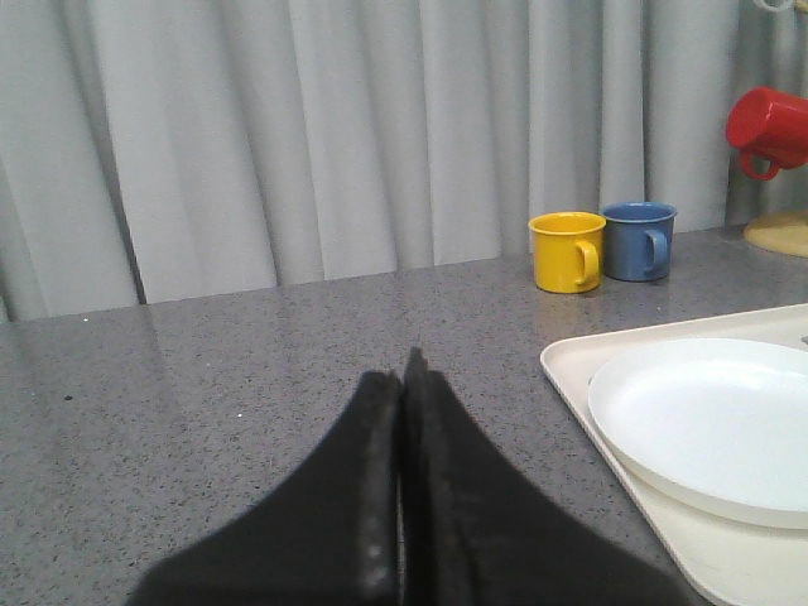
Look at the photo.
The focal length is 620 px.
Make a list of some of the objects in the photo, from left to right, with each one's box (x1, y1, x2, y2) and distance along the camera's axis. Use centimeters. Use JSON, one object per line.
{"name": "gray curtain", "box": [0, 0, 808, 319], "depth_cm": 67.9}
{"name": "yellow mug", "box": [529, 212, 606, 293], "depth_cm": 62.7}
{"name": "beige tray", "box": [540, 304, 808, 606], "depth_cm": 30.8}
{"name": "white plate", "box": [588, 338, 808, 529], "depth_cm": 41.1}
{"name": "blue mug", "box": [601, 202, 677, 282], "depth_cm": 64.2}
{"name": "red mug", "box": [726, 87, 808, 181], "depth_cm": 64.4}

